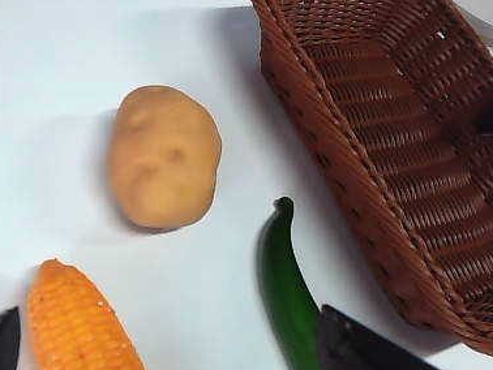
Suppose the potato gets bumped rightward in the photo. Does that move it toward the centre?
yes

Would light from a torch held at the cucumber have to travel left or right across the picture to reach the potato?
left

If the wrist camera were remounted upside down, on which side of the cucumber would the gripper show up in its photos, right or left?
right

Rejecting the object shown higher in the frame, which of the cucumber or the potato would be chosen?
the cucumber

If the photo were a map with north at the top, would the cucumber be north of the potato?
no

